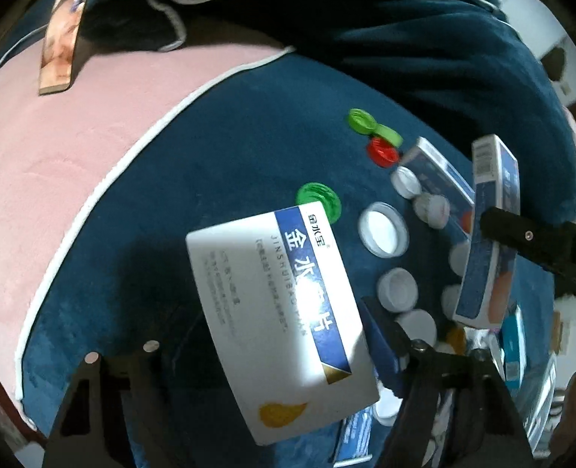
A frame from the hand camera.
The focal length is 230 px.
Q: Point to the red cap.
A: (383,153)
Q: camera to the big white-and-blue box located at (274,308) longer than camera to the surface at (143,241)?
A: no
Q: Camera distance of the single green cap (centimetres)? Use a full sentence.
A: The photo places the single green cap at a depth of 15.3 centimetres.
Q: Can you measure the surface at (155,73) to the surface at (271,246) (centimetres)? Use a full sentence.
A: A straight line from the surface at (155,73) to the surface at (271,246) would be 21.0 centimetres long.
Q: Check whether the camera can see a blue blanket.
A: yes
